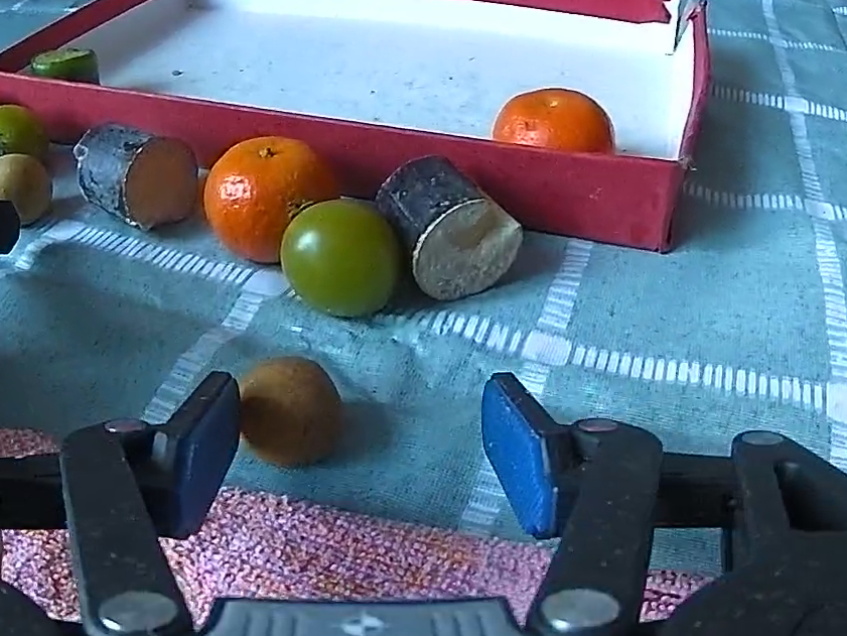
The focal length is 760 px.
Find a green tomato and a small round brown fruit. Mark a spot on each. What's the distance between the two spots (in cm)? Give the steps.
Green tomato: at (337, 253), depth ≈ 21.0 cm
Small round brown fruit: at (293, 412), depth ≈ 16.6 cm
Offset in the image plane ≈ 3.5 cm
Depth offset = 21.0 - 16.6 = 4.4 cm
Distance = √(offset in the image plane² + depth offset²) = √(3.5² + 4.4²) = 5.6 cm
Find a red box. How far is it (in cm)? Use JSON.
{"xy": [215, 53], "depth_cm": 40.1}
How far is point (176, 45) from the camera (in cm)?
41.7
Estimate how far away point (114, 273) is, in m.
0.245
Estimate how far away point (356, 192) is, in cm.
26.7
